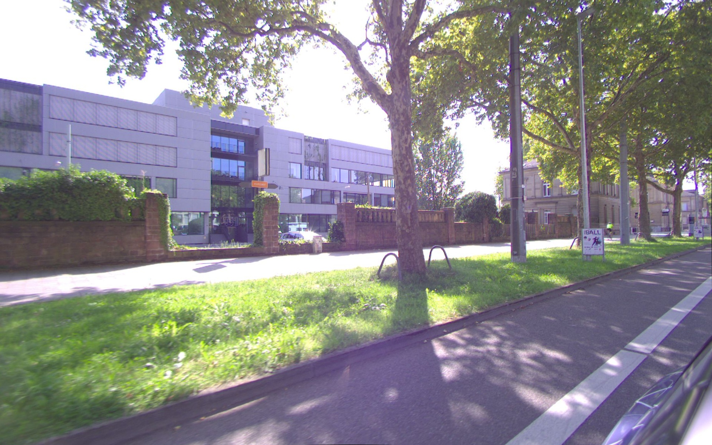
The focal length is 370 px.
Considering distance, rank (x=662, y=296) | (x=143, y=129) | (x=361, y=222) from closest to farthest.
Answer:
1. (x=662, y=296)
2. (x=361, y=222)
3. (x=143, y=129)

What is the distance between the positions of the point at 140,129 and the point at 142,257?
37082 mm

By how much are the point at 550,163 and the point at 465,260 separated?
2370cm

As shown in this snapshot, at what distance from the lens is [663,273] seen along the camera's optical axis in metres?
10.3

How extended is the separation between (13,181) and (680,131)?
34181 mm

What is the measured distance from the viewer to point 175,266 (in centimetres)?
1204

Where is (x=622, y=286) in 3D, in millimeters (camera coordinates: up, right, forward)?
(-1454, 5986, 8131)

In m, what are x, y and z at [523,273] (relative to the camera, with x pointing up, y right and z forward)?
(-1.36, 4.39, 9.39)

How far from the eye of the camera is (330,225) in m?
20.2

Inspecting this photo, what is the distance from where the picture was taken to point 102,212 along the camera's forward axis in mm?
12673

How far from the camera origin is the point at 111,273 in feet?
33.9

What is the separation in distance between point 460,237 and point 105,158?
129 feet

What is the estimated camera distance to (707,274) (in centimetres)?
1030

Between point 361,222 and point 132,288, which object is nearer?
point 132,288

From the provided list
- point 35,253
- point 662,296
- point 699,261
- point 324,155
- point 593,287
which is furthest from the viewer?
point 324,155

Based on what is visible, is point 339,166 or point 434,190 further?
point 339,166

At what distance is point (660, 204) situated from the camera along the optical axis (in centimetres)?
7637

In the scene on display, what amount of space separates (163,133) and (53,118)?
10523mm

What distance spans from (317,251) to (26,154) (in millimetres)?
37318

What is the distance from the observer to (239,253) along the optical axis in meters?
15.6

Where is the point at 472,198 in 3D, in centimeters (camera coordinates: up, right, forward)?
(150, 947, 2865)

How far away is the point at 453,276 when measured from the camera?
8949mm
